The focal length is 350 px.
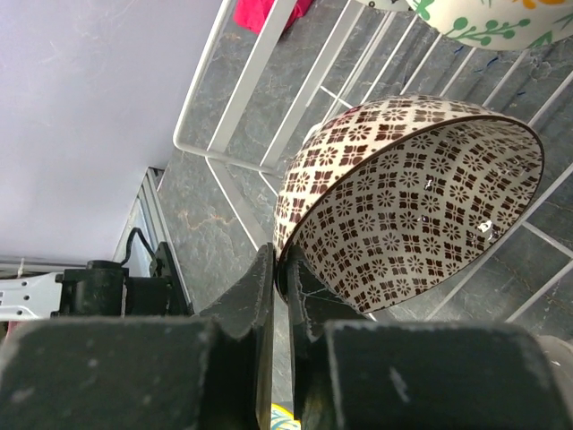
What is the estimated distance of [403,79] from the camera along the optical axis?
0.276m

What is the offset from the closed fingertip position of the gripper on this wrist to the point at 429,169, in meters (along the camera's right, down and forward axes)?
(0.072, -0.040, 0.022)

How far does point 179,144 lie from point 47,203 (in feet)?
1.957

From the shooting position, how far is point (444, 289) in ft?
0.747

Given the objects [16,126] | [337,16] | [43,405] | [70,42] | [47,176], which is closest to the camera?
[43,405]

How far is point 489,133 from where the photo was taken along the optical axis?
0.144 meters

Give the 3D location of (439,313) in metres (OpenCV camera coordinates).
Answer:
(0.100, 0.064, 0.228)

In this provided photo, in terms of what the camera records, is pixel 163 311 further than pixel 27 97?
No

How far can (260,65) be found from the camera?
0.251 meters

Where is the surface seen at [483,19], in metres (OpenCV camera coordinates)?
(0.081, -0.082, 0.143)

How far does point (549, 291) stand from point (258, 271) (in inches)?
6.65

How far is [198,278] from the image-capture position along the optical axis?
49.4 cm

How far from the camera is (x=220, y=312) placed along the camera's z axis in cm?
7.8

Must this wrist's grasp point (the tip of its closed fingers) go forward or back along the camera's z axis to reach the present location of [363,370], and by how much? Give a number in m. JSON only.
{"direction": "back", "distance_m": 0.117}

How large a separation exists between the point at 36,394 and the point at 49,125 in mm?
721

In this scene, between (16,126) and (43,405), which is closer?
(43,405)

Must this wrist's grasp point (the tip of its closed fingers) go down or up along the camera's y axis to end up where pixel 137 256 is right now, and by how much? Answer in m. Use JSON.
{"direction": "down", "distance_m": 0.064}

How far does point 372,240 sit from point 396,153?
0.151 ft

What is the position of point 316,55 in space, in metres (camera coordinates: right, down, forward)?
(0.031, -0.167, 0.363)

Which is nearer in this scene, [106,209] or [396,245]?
[396,245]

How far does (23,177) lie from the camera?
643mm

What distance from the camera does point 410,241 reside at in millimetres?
184

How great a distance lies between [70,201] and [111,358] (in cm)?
80.5

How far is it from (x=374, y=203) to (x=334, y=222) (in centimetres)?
2.4

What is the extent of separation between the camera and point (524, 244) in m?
0.197

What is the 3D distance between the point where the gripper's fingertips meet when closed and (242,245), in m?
0.275

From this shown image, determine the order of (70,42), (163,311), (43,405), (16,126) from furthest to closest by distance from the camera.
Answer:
(16,126), (70,42), (163,311), (43,405)
